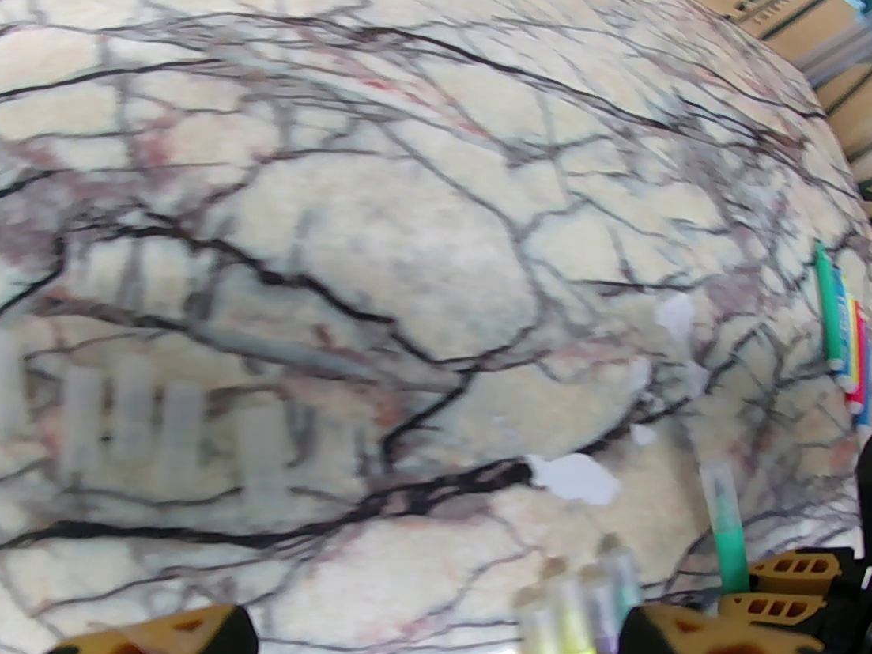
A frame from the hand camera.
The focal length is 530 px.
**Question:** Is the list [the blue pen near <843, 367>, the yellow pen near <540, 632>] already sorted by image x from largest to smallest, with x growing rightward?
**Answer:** yes

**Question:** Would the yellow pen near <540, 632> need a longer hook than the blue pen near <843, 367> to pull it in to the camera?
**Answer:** no

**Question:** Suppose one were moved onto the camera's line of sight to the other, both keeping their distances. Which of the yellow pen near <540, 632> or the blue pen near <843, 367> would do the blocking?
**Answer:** the yellow pen

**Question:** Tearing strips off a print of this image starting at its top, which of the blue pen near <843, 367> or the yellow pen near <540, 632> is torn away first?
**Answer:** the blue pen

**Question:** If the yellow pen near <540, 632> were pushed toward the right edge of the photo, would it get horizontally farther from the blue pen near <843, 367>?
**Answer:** no

